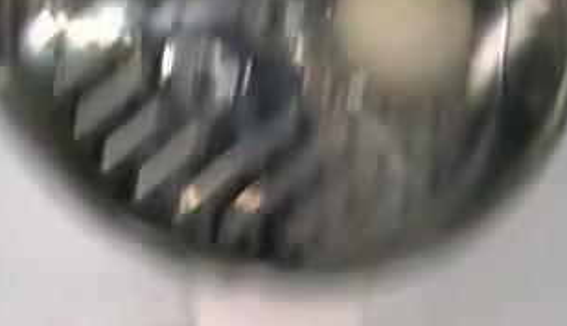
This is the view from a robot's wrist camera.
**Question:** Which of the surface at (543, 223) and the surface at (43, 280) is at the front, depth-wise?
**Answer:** the surface at (43, 280)

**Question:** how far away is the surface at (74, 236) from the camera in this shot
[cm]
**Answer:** 43.7 cm

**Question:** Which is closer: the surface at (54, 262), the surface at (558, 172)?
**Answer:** the surface at (54, 262)

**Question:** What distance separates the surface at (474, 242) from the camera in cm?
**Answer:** 48.7 cm

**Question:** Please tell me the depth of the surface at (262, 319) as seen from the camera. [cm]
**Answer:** 44.5 cm

